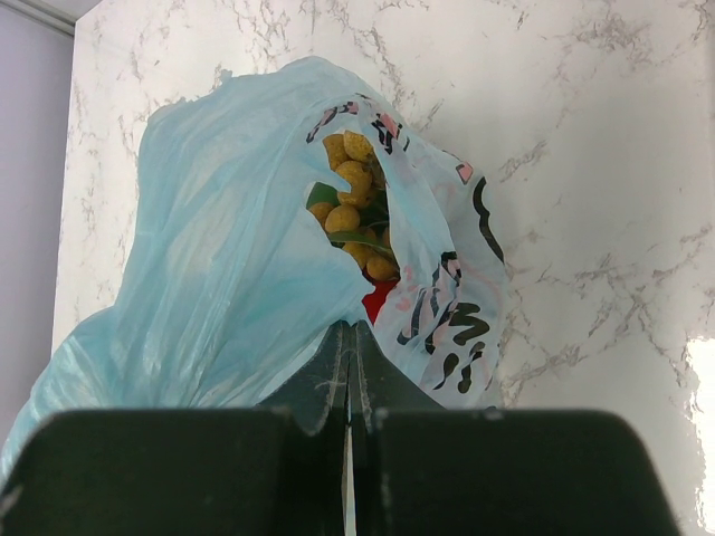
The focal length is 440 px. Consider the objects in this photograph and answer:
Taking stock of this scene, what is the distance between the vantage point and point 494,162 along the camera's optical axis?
1.063 feet

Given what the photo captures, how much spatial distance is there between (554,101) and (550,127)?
0.063 feet

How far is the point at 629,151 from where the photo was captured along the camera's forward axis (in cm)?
27.4

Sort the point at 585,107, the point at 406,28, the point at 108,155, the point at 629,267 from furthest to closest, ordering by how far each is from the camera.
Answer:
the point at 108,155, the point at 406,28, the point at 585,107, the point at 629,267

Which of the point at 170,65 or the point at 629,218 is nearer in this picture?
the point at 629,218

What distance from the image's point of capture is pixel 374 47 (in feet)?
1.30

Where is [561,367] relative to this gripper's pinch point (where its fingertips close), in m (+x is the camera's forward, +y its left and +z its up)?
(0.139, -0.138, -0.045)

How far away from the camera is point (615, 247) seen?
0.901 ft

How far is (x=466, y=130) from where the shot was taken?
33.9 cm

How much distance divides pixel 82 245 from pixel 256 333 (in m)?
0.70

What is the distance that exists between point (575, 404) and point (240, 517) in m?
0.30

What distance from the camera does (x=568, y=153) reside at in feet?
0.97

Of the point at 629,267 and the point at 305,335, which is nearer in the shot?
the point at 305,335

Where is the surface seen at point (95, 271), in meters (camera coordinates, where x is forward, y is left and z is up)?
(0.676, 0.405, -0.004)

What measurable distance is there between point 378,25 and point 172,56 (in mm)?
345

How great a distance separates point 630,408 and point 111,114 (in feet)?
2.54

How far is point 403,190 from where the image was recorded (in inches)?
6.86

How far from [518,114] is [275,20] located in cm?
30.9

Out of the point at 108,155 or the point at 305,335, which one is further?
the point at 108,155

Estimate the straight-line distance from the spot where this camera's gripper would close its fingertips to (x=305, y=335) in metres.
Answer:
0.01

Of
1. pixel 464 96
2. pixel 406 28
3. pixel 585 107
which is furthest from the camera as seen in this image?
pixel 406 28

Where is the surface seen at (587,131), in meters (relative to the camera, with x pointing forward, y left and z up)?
(0.289, -0.154, 0.092)

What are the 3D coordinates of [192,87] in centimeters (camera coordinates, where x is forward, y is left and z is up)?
(56.0, 21.0, 23.4)

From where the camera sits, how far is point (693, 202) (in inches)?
9.97

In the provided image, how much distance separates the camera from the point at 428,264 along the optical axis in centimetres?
17.7

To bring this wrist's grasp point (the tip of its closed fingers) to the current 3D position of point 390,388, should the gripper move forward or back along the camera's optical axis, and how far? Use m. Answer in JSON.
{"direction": "back", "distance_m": 0.061}

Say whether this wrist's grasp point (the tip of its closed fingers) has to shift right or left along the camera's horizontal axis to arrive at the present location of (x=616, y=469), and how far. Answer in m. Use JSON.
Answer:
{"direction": "right", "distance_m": 0.020}
